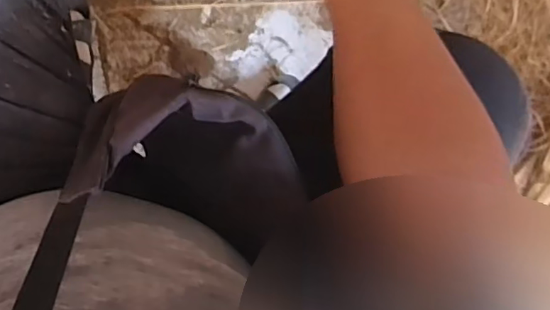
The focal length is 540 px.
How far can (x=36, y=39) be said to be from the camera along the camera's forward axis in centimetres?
41.7

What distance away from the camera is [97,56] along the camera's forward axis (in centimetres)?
78.1

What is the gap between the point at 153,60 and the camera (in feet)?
2.671

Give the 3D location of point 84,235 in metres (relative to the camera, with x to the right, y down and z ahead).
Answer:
(-0.117, 0.050, 0.324)

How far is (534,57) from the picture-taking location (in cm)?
92.4

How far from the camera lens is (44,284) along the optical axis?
251mm

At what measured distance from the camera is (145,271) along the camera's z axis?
32.5 centimetres

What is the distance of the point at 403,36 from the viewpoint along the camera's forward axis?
0.397m

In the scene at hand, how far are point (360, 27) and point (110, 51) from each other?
1.661 feet

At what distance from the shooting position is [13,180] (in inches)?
16.33

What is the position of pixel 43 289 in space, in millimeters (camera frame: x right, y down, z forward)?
(-110, 64, 249)

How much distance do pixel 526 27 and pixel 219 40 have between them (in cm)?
47.6

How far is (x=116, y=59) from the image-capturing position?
0.799 metres

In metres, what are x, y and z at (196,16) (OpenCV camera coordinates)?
(-0.125, -0.218, 0.833)
